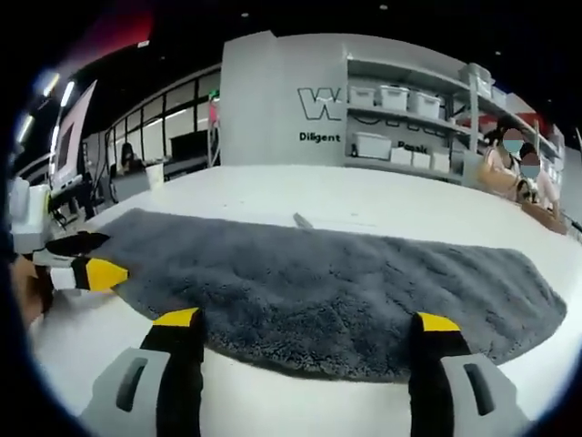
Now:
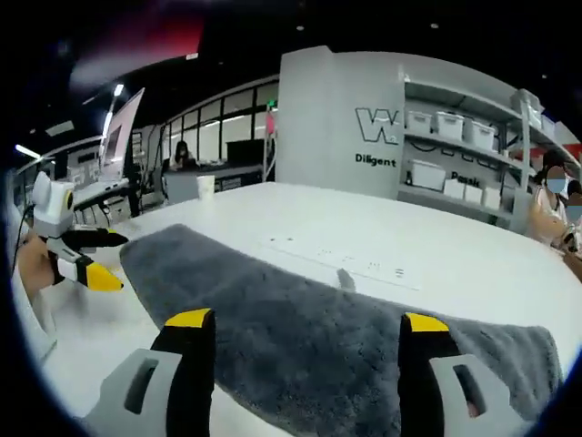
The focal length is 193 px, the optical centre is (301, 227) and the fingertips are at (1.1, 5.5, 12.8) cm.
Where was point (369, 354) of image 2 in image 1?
[341, 272]
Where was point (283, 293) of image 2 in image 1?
[242, 239]
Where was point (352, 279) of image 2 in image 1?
[308, 221]
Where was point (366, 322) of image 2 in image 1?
[330, 248]
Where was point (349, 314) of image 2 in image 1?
[312, 244]
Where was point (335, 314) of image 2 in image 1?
[297, 246]
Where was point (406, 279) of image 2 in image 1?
[362, 218]
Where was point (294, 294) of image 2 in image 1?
[253, 238]
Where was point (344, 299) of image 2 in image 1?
[303, 234]
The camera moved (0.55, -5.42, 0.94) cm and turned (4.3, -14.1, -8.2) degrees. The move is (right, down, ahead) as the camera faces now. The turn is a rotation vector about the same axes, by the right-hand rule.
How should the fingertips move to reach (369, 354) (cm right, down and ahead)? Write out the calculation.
Same point in image 1: (341, 272)
Lens distortion: too large to triangulate
Estimated depth ≈ 13.6 cm
Right of the camera ≈ 6.0 cm
Down from the camera ≈ 11.3 cm
Offset = (right, down, depth) - fingertips = (6.0, 11.3, 13.6) - (1.1, 5.5, 12.8) = (4.9, 5.8, 0.8) cm
Would closing now pinch that exact spot? no
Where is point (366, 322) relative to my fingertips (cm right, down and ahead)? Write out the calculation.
Same point in image 1: (330, 248)
Lens distortion: too large to triangulate
Estimated depth ≈ 17.4 cm
Right of the camera ≈ 6.7 cm
Down from the camera ≈ 9.9 cm
Offset = (right, down, depth) - fingertips = (6.7, 9.9, 17.4) - (1.1, 5.5, 12.8) = (5.6, 4.4, 4.6) cm
Would closing now pinch that exact spot? no
